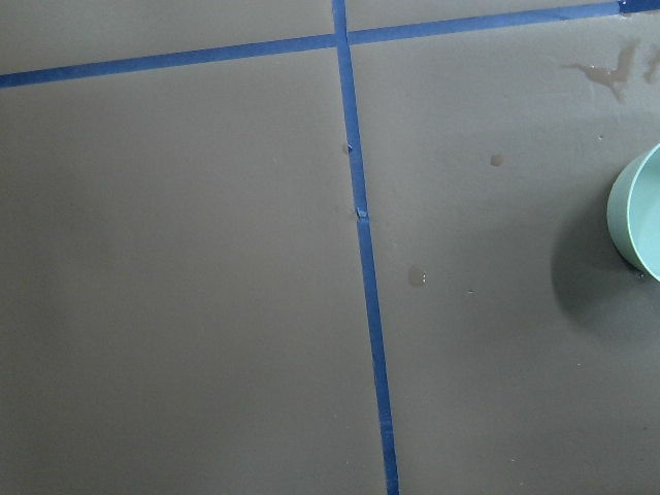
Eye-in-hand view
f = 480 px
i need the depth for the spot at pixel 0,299 36.9 cm, roughly.
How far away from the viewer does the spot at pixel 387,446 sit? Close to 37.8 cm.
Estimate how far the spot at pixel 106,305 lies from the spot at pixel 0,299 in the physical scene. Estimated: 8.3 cm.
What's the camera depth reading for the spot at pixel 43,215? Roughly 36.6 cm.
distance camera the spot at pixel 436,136 36.4 cm or so.
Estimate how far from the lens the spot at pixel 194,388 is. It's roughly 37.4 cm from the lens.
